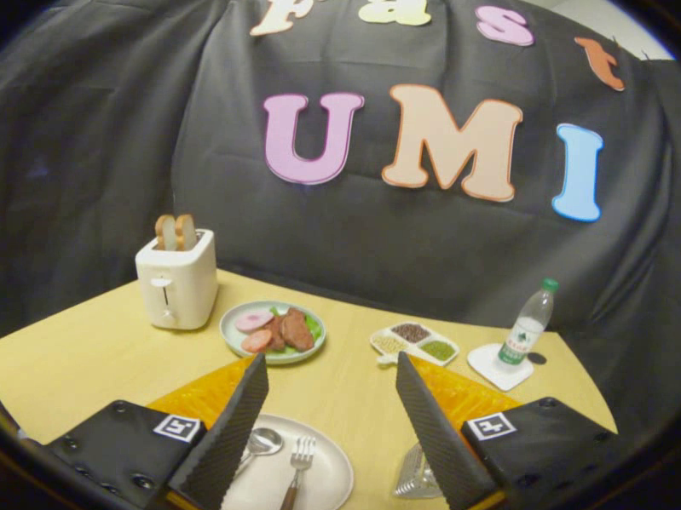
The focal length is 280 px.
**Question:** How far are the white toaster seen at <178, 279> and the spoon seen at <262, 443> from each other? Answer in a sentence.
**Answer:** The segment joining the white toaster seen at <178, 279> and the spoon seen at <262, 443> has a length of 13.7 in.

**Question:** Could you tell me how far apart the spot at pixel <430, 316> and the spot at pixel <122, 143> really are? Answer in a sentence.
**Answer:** The direct distance between the spot at pixel <430, 316> and the spot at pixel <122, 143> works out to 46.9 in.

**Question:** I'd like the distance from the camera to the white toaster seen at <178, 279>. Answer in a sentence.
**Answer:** Along the camera's viewing axis, the white toaster seen at <178, 279> is 17.7 in out.

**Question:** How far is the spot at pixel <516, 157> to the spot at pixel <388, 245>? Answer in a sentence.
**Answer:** A string stretched from the spot at pixel <516, 157> to the spot at pixel <388, 245> would measure 17.9 in.

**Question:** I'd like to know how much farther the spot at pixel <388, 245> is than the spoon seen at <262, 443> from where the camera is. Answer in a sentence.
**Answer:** The spot at pixel <388, 245> is more remote from the camera than the spoon seen at <262, 443> by 19.4 in.

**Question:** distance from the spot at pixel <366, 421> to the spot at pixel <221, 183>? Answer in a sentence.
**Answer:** The estimated distance from the spot at pixel <221, 183> to the spot at pixel <366, 421> is 33.8 in.

